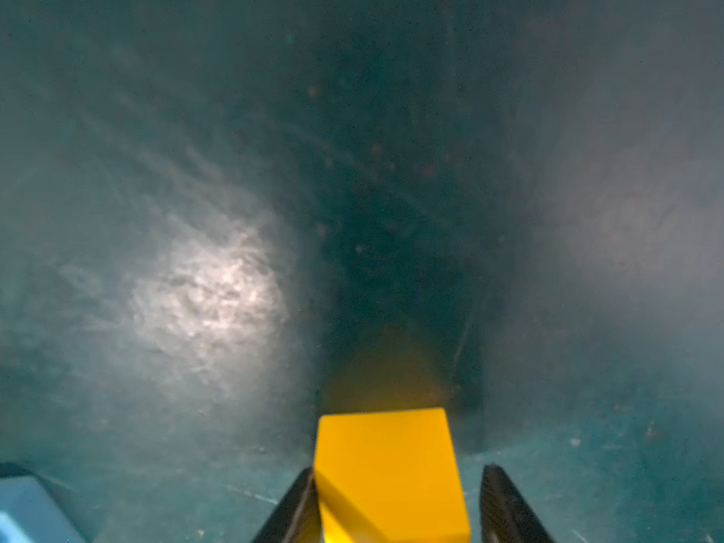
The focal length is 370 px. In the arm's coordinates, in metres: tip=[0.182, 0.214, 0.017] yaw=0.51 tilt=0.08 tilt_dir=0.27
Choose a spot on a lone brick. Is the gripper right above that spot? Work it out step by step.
Lone brick: at (388, 500)
Going straight down, the gripper lands at: (393, 457)
Offset right in the image ≈ -0.003 m
Offset up in the image ≈ 0.017 m, ignoring height (the point only appears below the landing spot because of the viewpoint)
Image right, in the arm's axes = (cos(yaw), sin(yaw)) = (cos(0.51), sin(0.51)) = (0.873, 0.488)
Image up, in the arm's axes = (-sin(yaw), cos(yaw)) = (-0.488, 0.873)
Move = offset right × image right + offset up × image up = -0.003 × (0.873, 0.488) + 0.017 × (-0.488, 0.873) = (-0.011, 0.013) m
New position = tip + move = (0.182, 0.214) + (-0.011, 0.013) = (0.171, 0.227) m
Distance to move = √((-0.011)² + 0.013²) = 0.017 m
Lined up (within 0.02 m)? 0.017 < 0.02, so yes
